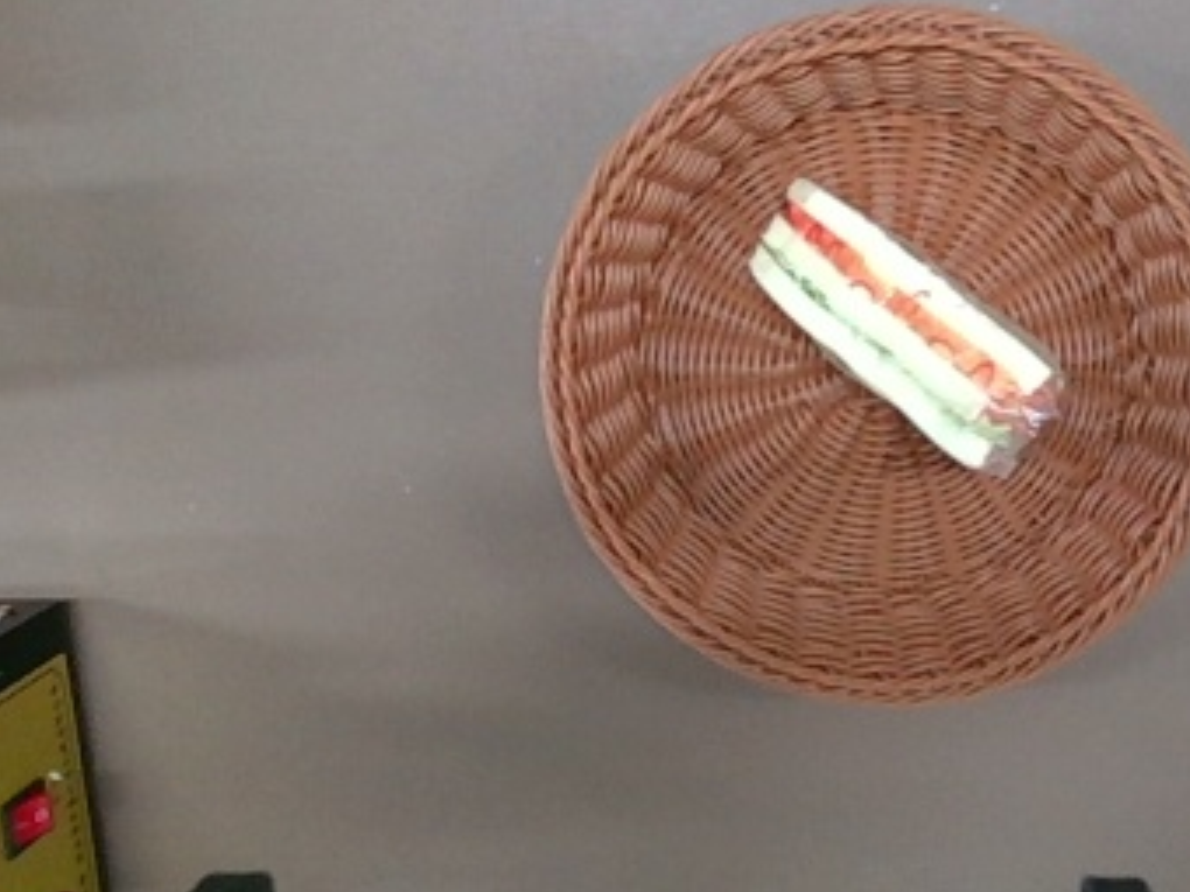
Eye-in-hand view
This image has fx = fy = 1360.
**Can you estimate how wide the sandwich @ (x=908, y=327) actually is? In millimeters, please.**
Approx. 49 millimeters.

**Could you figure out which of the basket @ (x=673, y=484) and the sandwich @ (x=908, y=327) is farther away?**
The basket.

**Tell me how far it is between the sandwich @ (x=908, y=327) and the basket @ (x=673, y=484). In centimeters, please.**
Approx. 15.0 centimeters.

